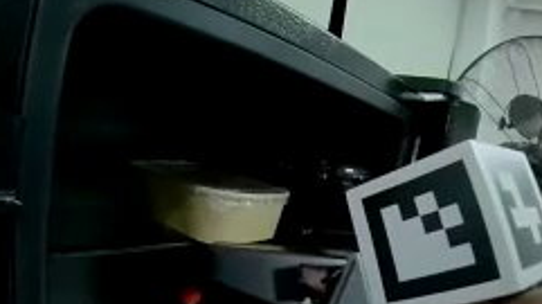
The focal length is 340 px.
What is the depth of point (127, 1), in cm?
12.1
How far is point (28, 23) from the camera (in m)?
0.101
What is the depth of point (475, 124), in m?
0.297
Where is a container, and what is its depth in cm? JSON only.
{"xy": [221, 206], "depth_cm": 27.2}
